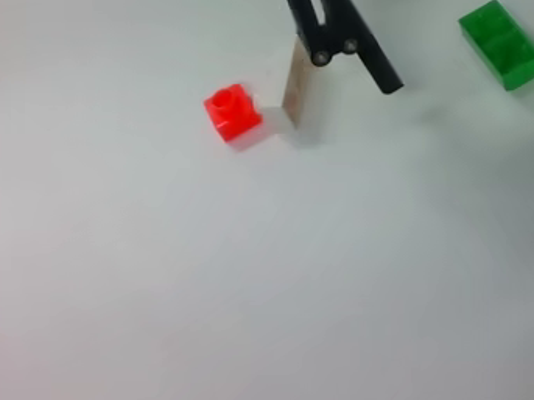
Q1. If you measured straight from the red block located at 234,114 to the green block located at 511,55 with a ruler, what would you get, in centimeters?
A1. 10.1 centimeters

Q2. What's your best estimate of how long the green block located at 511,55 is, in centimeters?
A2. 3.1 centimeters

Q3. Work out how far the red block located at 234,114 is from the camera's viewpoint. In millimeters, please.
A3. 339 millimeters

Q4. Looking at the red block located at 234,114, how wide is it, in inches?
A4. 0.6 inches

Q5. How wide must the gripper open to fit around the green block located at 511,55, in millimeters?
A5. 16 millimeters

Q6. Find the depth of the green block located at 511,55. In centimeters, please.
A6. 31.6 centimeters

